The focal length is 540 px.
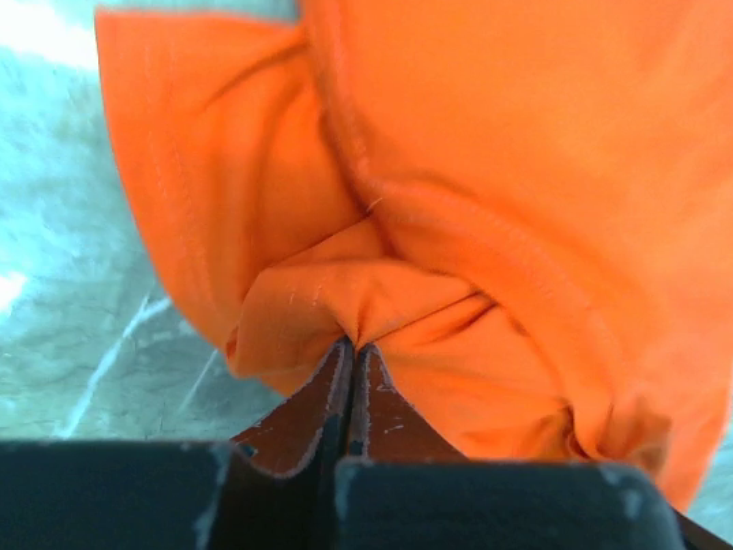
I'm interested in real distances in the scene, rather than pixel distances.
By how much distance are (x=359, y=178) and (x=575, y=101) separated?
10.1cm

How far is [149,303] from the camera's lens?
17.5cm

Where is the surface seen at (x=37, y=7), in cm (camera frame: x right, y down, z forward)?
(-8.7, -7.1, 14.4)

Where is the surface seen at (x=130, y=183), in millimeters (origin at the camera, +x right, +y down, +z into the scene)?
(-70, -27, 161)

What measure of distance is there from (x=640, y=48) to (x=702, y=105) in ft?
0.170

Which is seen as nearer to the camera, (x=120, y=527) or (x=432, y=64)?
(x=120, y=527)

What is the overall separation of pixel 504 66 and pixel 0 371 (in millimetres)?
198

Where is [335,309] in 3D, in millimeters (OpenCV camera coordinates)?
(-9, 10, 158)

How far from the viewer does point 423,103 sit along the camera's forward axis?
18.6cm

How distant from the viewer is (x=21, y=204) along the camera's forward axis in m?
0.154

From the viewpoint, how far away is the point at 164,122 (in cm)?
16.1

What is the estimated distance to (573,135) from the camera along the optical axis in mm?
220

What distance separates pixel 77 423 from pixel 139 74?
4.41 inches

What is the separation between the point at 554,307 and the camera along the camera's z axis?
211 millimetres

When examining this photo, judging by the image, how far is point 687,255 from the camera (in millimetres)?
263

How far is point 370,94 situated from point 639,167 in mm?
139

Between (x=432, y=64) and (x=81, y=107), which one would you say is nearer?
(x=81, y=107)

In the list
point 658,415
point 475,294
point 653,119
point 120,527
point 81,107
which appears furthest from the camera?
point 658,415

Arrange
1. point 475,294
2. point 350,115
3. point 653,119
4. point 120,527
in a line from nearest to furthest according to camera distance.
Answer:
point 120,527, point 350,115, point 475,294, point 653,119

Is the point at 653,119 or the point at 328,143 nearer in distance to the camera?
the point at 328,143

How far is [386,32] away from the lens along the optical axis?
178mm

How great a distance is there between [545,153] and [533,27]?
47 mm

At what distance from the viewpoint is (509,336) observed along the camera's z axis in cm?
19.7
